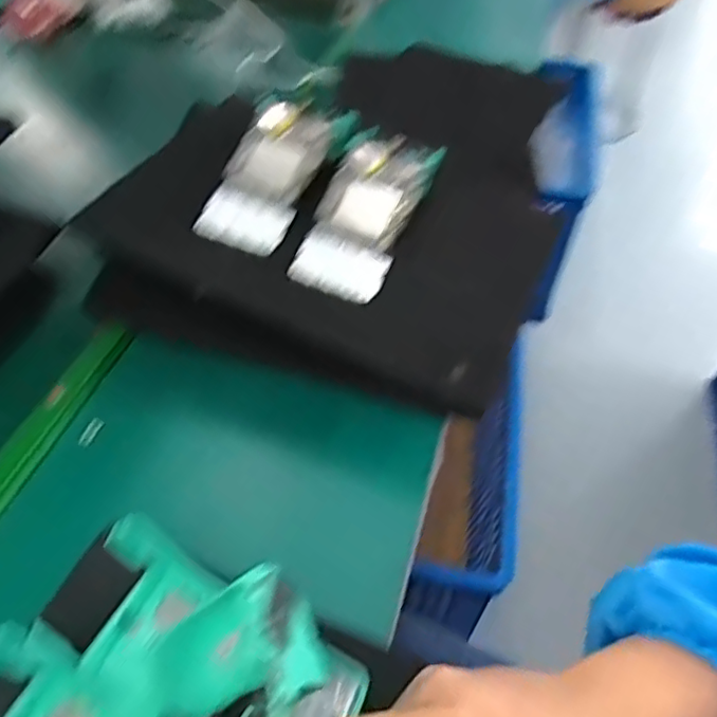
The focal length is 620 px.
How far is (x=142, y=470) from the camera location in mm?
567

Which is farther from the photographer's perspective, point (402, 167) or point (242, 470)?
point (242, 470)

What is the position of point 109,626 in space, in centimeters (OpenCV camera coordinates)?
(-14.7, 15.9, 36.6)

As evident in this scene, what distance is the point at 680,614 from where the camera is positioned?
0.307 metres

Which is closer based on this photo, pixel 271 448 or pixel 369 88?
pixel 271 448

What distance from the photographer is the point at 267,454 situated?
1.879 ft

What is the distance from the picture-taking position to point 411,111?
92.9 cm

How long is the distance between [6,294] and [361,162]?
1.088 ft

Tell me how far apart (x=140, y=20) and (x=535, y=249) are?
2.276 feet

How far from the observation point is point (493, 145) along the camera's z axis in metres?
0.930

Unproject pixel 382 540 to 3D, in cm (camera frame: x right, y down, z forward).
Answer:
(2.2, 16.7, 56.5)

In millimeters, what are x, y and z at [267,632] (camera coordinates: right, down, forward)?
(-36, 107, 242)

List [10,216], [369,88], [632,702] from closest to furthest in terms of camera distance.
1. [632,702]
2. [10,216]
3. [369,88]

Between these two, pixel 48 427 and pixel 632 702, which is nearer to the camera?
pixel 632 702

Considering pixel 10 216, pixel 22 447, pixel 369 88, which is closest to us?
pixel 22 447

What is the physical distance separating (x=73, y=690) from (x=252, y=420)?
0.263m

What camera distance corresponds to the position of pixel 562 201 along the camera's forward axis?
1320mm

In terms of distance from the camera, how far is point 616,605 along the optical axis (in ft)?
1.114

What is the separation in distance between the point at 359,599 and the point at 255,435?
7.21 inches

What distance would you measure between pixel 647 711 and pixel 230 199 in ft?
1.374

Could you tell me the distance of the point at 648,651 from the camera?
0.966 feet

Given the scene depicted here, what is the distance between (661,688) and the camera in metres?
0.277

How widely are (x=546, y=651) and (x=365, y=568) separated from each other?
147.3 centimetres
